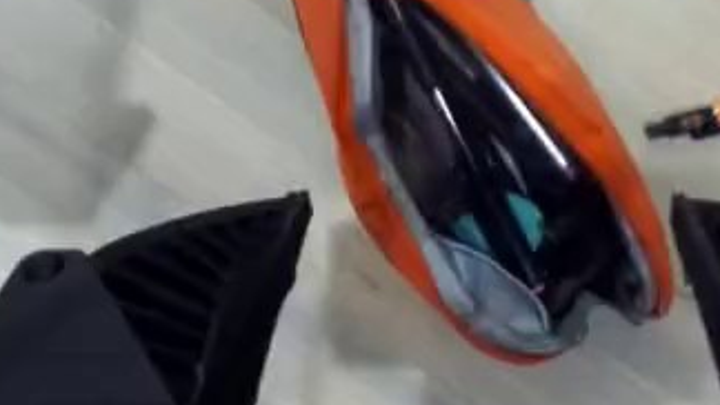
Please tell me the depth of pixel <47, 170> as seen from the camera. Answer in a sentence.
From where the picture was taken, pixel <47, 170> is about 40.4 cm away.
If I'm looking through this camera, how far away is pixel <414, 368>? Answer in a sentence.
The distance between the lens and pixel <414, 368> is 38.9 cm.
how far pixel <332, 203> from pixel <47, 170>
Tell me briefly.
Straight-line distance, pixel <332, 203> to pixel <47, 170>: 13.2 cm.
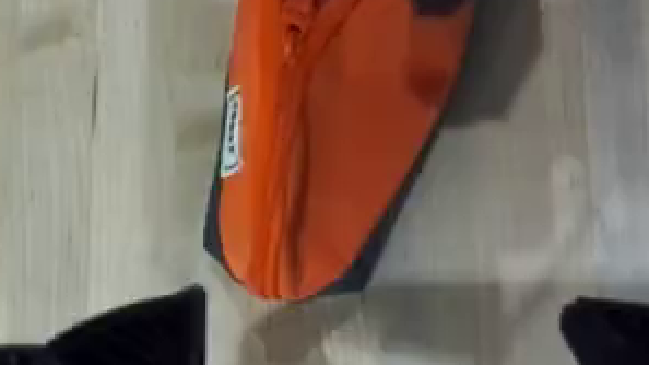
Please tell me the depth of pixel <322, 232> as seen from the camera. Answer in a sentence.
From where the picture was taken, pixel <322, 232> is about 31.6 cm away.
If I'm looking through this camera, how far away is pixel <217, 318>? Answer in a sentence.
The distance between the lens and pixel <217, 318> is 36.2 cm.
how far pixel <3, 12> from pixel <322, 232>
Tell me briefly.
Straight-line distance, pixel <3, 12> to pixel <322, 232>: 23.3 cm.
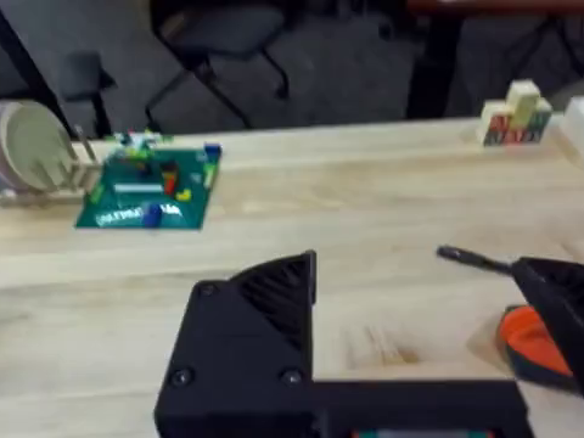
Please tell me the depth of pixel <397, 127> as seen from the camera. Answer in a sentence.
From where the picture was taken, pixel <397, 127> is about 70.0 cm away.
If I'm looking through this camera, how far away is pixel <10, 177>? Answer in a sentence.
The distance between the lens and pixel <10, 177> is 55.7 cm.
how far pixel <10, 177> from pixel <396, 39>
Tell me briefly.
Straight-line distance, pixel <10, 177> to pixel <396, 39>: 271.2 cm.
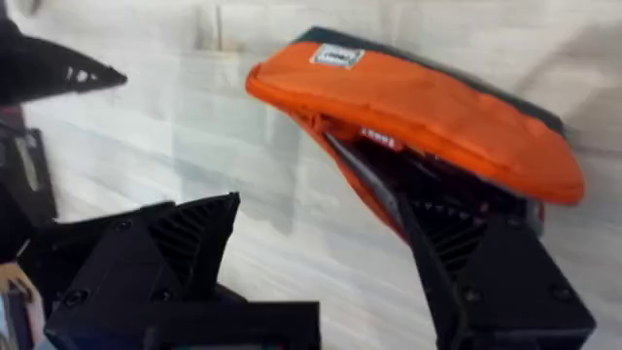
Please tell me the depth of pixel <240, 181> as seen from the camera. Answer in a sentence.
From where the picture was taken, pixel <240, 181> is about 40.7 cm away.
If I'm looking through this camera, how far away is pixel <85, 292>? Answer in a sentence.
The distance between the lens and pixel <85, 292> is 11.2 cm.
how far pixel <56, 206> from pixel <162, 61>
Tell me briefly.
Straight-line distance, pixel <56, 206> to pixel <162, 61>: 48.6 cm.
